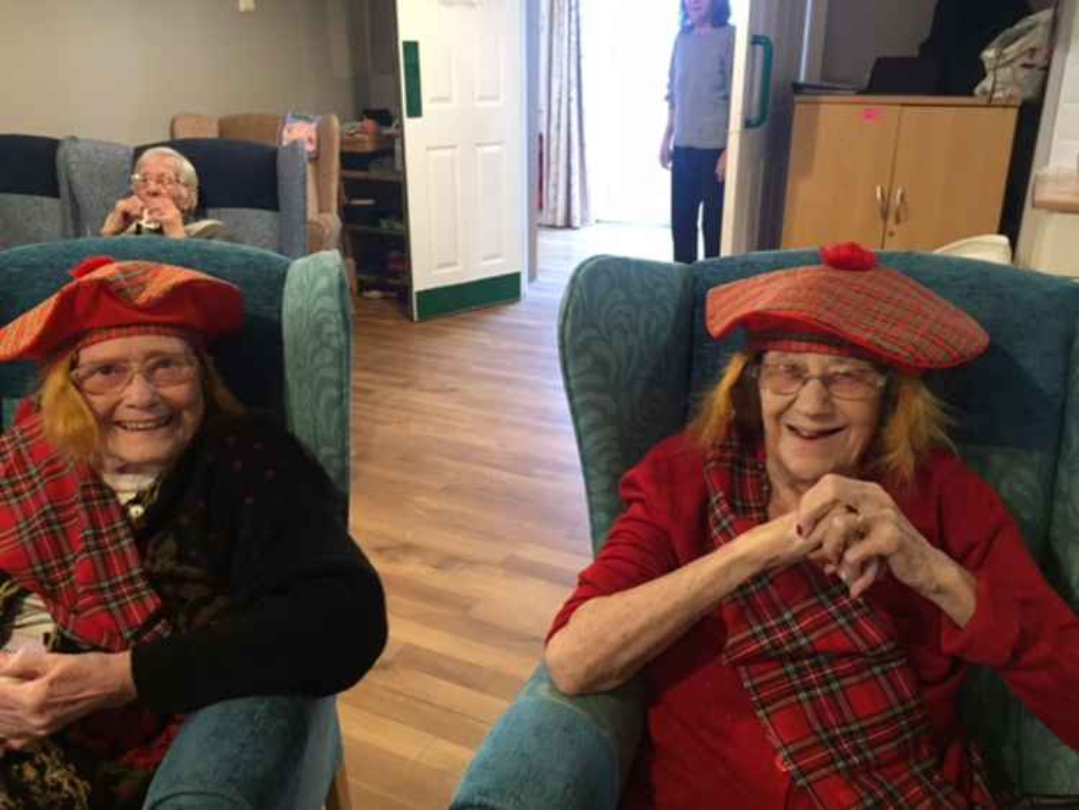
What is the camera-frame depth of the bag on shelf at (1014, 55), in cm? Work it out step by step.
Edge pixels: (1031, 13), (1030, 100)
Actual size across the line of sight ≈ 29.2 cm
Size in the image = √((1031 - 1030)² + (100 - 13)²) = 87 px
Focal length ≈ 910 px
Depth = focal length × actual size / size in the image = 910 × 29.2 / 87 = 305.4 cm
